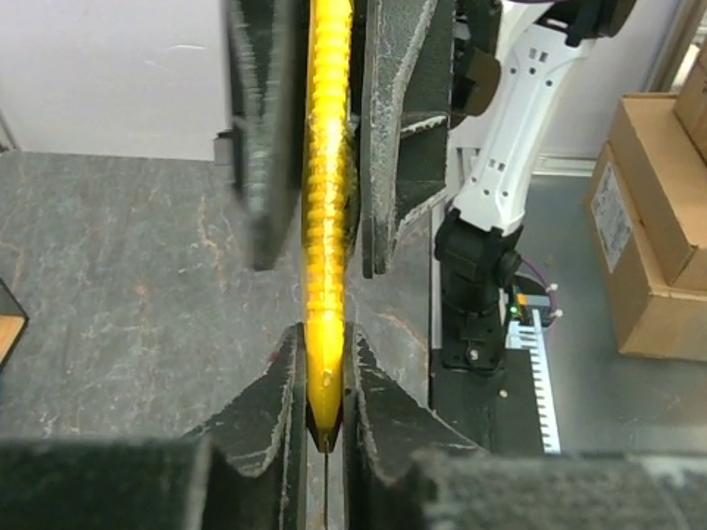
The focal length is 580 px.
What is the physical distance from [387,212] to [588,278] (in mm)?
677

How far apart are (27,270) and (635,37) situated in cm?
86.5

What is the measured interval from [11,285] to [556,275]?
713 mm

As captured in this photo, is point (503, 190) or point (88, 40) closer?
point (503, 190)

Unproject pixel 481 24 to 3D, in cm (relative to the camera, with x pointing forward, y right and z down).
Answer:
(31.4, 6.9, -13.1)

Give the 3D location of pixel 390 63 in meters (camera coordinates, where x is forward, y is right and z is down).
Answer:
(0.141, 0.009, -0.049)

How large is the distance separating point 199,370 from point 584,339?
1.473 feet

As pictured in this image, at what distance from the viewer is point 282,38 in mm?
143

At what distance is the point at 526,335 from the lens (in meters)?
0.686

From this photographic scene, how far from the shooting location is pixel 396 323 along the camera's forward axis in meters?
0.702

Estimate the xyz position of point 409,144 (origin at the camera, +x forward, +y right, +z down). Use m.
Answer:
(0.173, 0.017, -0.036)

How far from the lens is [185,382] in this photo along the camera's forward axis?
0.644 meters

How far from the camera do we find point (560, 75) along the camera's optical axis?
1.631ft

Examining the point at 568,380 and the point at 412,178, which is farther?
the point at 568,380

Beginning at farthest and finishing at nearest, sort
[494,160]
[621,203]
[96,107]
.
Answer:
[96,107], [621,203], [494,160]

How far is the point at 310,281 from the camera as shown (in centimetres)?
13.0

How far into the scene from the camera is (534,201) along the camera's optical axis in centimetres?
84.0

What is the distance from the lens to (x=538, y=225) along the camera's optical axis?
80.9 cm

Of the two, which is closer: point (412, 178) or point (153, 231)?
point (412, 178)

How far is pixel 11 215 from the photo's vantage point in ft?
2.730

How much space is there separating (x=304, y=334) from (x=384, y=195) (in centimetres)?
3.7

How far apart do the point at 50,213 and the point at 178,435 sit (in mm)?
438

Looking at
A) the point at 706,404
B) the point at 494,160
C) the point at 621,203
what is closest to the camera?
the point at 494,160
